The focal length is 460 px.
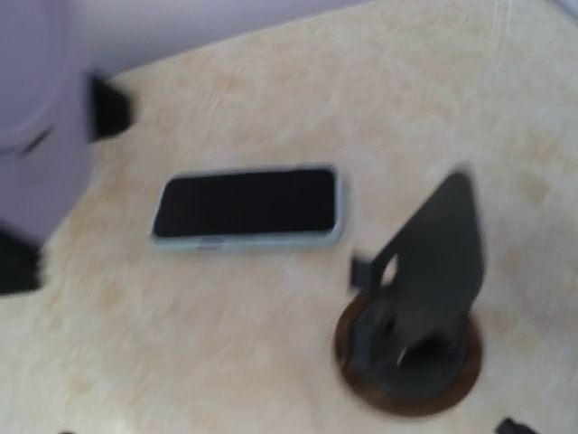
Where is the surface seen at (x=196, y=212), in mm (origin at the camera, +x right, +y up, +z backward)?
(-70, 3, -362)

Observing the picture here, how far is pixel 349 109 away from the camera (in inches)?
16.58

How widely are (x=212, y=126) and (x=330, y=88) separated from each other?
0.122 meters

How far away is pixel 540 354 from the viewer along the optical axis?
0.259 m

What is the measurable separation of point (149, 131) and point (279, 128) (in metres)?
0.138

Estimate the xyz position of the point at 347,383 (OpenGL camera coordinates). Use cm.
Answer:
(3.8, -10.2, -27.3)

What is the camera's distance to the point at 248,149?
41.3 cm

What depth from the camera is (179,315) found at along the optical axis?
0.325 m

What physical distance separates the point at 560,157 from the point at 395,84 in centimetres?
16.9

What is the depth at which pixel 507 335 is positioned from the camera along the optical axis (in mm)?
271

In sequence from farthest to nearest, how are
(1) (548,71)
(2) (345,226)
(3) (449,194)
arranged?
(1) (548,71), (2) (345,226), (3) (449,194)

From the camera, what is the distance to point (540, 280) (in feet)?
0.944

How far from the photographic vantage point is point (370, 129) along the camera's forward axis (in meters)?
0.401

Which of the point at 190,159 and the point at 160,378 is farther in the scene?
the point at 190,159

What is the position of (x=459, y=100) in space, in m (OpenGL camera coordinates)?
(0.162, 0.108, -0.405)

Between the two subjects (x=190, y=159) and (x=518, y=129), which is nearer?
(x=518, y=129)

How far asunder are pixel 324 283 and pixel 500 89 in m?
0.259

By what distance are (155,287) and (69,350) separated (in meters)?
0.083

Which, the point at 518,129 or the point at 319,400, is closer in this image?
the point at 319,400

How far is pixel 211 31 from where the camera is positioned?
0.571 metres

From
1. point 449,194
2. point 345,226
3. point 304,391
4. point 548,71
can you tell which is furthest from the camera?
point 548,71

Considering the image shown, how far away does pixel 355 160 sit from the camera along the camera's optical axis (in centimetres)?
38.3

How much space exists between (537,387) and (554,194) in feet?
0.504
